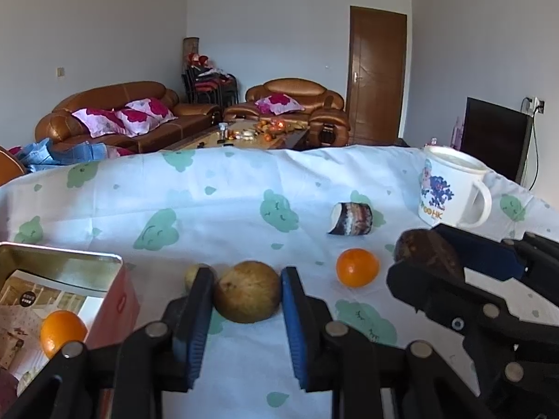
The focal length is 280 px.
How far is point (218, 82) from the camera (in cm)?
369.7
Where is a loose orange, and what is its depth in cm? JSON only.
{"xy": [357, 268], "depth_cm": 22.2}
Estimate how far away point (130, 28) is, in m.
2.83
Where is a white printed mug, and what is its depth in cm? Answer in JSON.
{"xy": [448, 187], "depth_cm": 28.9}
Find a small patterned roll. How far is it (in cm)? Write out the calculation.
Location: (350, 218)
Endpoints: (349, 236), (352, 201)
Span in pixels = sqrt((352 - 349)^2 + (236 - 201)^2) = 35 px
True span ≈ 3.8 cm
Distance = focal length * true span / span in pixels = 280 * 3.8 / 35 = 30.4 cm
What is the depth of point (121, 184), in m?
0.33
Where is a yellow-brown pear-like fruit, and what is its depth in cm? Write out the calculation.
Location: (248, 293)
Endpoints: (246, 261), (248, 323)
Span in pixels = sqrt((248 - 246)^2 + (323 - 261)^2) = 62 px
True span ≈ 2.5 cm
Distance = focal length * true span / span in pixels = 280 * 2.5 / 62 = 11.3 cm
